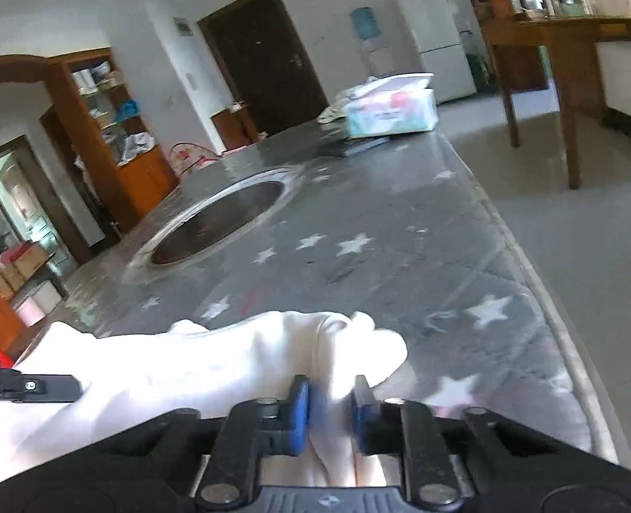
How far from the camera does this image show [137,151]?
3.415 m

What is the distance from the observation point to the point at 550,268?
1.072 metres

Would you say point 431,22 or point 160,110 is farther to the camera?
point 160,110

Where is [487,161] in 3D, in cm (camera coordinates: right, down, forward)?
(99.5, -57.5, 195.7)

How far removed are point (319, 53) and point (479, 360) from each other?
14.586 ft

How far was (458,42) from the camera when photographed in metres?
3.182

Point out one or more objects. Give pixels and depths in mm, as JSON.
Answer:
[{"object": "wooden side table", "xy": [569, 32], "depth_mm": 1027}]

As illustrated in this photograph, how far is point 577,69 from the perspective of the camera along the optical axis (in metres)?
1.806

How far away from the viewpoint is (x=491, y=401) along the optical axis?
0.417ft

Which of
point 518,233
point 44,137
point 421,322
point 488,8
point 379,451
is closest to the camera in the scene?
point 379,451

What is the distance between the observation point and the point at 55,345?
0.668 ft

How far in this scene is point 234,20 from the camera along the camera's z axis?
377.0 centimetres

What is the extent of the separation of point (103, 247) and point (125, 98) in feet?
6.406

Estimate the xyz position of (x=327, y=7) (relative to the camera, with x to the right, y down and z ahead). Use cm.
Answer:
(11.1, -286.8, 353.9)

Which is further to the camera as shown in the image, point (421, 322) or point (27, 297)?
point (27, 297)

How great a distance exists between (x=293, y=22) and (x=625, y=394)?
4481 mm

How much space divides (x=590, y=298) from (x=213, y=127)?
379.1 centimetres

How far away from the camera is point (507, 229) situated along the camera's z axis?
219 millimetres
